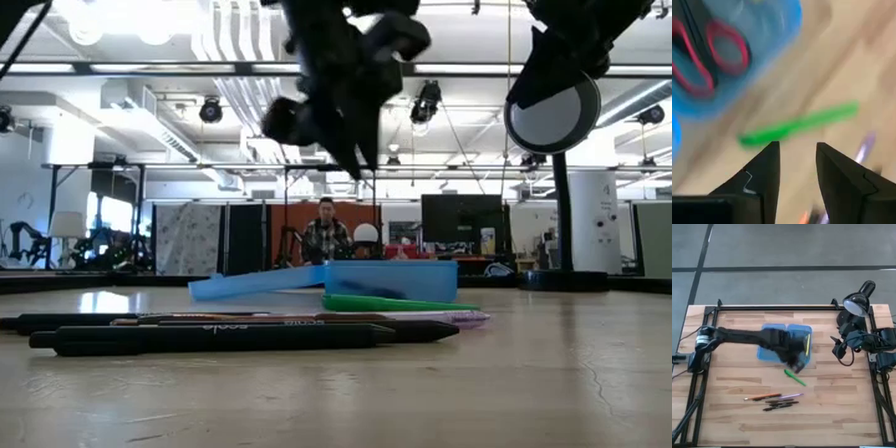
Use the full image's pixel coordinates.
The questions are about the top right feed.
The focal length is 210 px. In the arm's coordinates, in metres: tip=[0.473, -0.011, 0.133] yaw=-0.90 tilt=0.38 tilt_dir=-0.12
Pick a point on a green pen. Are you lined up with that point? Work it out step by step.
Green pen: pixel (796, 125)
Spot straight below the gripper: (758, 122)
Gap right in the picture ≈ 0.043 m
Gap up in the picture ≈ -0.005 m
Picture right, in the arm's axes = (cos(yaw), sin(yaw)) = (cos(-0.90), sin(-0.90)) = (0.622, -0.783)
Picture up, in the arm's axes = (-sin(yaw), cos(yaw)) = (0.783, 0.622)
Move = gap right × picture right + gap up × picture up = 0.043 × (0.622, -0.783) + (-0.005) × (0.783, 0.622) = (0.023, -0.037) m
Goal = tip + move = (0.473, -0.011) + (0.023, -0.037) = (0.496, -0.048) m
Length of the move = √(0.023² + (-0.037)²) = 0.044 m
Lined up (within 0.02 m)? 0.044 ≥ 0.02, so no
